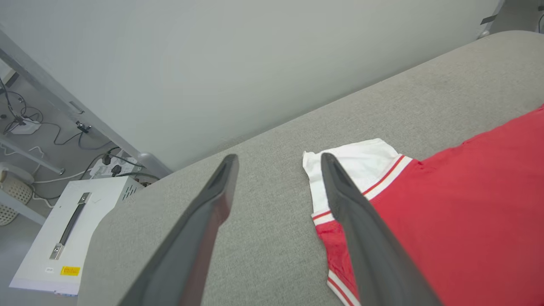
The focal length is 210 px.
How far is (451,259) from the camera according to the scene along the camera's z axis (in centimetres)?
19.6

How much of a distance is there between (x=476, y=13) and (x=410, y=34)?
237 millimetres

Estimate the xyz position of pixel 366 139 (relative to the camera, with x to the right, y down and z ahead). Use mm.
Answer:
(144, -10, 311)

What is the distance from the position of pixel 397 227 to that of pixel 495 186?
0.118 metres

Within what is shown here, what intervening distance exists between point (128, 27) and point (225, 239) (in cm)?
37.8

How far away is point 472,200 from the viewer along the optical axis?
0.737 feet

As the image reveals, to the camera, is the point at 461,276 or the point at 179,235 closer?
the point at 179,235

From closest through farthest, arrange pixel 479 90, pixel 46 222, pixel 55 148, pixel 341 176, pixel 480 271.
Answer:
pixel 341 176, pixel 480 271, pixel 479 90, pixel 46 222, pixel 55 148

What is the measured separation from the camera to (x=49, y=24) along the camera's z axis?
30.1 centimetres

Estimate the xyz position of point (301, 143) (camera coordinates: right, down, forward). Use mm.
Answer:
(50, -5, 335)

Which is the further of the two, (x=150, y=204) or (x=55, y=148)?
(x=55, y=148)

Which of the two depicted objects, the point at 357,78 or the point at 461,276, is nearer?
the point at 461,276

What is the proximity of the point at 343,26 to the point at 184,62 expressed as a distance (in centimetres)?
35.6

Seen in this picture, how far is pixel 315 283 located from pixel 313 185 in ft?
0.378

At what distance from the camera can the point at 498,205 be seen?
204 mm

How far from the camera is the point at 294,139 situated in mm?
343

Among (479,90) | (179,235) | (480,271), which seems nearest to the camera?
(179,235)

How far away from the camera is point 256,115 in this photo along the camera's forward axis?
1.895ft

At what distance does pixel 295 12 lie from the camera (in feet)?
1.333

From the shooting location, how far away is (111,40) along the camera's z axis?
1.136ft

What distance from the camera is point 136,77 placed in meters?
0.406

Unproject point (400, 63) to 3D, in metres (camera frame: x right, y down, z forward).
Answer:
(0.382, -0.243, 0.600)

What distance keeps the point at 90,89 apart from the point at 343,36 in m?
0.551
